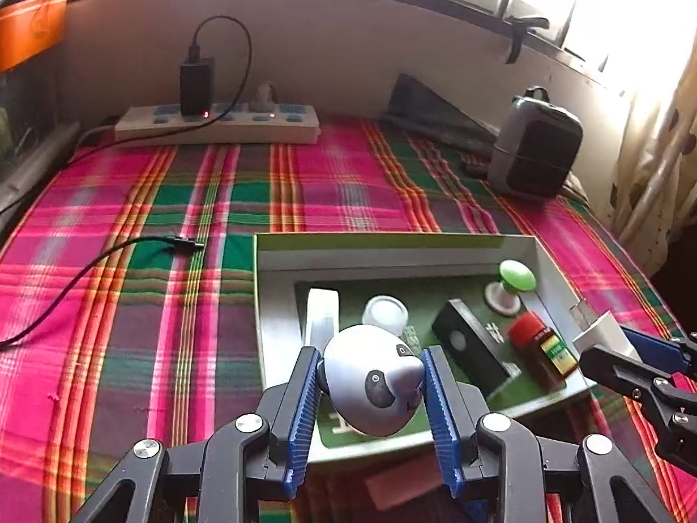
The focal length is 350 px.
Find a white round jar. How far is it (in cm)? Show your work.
Pixel: (384, 312)
Edges: (365, 306), (407, 321)
Size in pixels = √((407 − 365)² + (321 − 306)²) = 45 px
Actual size ≈ 2.8 cm
Distance from the camera = focal length × actual size / size in pixels = 350 × 2.8 / 45 = 21.8 cm
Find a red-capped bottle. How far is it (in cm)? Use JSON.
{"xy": [542, 348], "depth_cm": 21.3}
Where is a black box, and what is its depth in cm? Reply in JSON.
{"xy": [467, 346], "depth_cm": 21.2}
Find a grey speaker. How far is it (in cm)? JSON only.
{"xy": [535, 148], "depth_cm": 37.2}
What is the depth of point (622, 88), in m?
0.51
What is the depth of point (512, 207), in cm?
41.0
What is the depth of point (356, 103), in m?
0.49
